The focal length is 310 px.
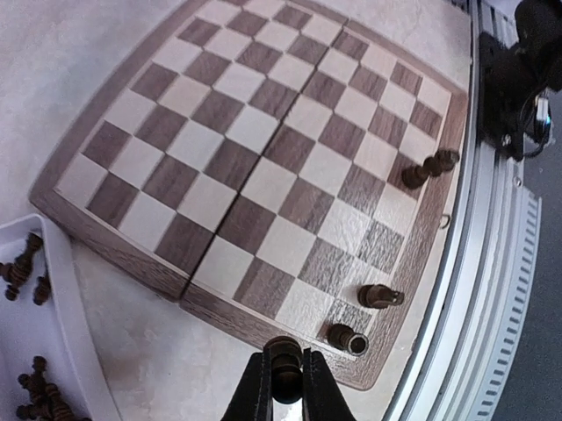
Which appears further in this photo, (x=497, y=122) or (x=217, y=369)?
(x=497, y=122)

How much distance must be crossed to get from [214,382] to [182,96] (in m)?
0.21

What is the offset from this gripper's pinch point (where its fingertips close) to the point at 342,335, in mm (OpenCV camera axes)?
(35, 25, 82)

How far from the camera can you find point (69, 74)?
9.00 inches

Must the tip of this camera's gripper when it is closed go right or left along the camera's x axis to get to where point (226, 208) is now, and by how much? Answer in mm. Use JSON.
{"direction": "left", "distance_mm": 37}

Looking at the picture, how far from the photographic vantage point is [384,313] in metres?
0.20

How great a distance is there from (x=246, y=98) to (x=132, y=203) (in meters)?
0.11

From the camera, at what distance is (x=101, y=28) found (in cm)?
24.4

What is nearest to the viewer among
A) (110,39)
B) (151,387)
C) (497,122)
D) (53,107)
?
(151,387)

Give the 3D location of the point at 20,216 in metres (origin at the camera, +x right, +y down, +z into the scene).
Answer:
(-0.219, 0.005, 0.196)

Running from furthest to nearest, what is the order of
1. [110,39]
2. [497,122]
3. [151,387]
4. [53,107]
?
[497,122], [110,39], [53,107], [151,387]

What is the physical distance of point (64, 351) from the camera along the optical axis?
178 mm

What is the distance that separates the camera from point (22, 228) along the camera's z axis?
0.566 feet

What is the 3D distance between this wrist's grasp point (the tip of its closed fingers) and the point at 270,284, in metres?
0.10

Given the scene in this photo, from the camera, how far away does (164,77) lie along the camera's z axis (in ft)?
0.70

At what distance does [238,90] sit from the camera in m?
0.22

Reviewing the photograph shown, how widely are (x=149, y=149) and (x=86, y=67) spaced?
0.451ft

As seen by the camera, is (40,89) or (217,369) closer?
(217,369)

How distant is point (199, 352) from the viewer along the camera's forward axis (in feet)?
0.65

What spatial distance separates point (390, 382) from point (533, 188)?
272 mm

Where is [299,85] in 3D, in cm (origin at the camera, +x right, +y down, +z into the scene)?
(1.4, -9.7, 22.8)

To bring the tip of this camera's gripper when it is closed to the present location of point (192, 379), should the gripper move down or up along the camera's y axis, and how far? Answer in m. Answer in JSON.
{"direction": "down", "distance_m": 0.070}

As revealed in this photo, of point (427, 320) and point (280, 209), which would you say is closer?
point (280, 209)

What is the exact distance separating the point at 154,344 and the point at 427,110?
11.45 inches

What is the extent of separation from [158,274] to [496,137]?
13.56 inches

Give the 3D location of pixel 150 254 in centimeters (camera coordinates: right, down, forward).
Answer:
(-8.4, 2.8, 18.4)

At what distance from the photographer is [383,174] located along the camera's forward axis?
222mm
